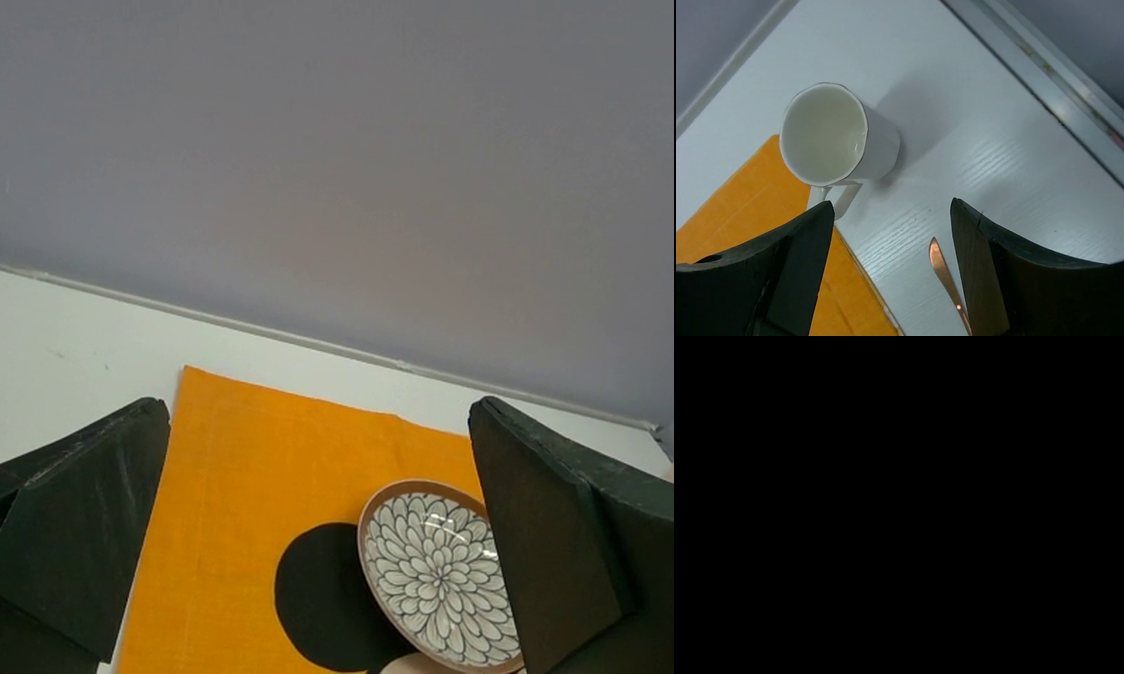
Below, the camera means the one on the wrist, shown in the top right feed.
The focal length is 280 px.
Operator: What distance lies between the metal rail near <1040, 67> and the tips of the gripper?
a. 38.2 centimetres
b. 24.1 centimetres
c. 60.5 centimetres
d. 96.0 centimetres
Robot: b
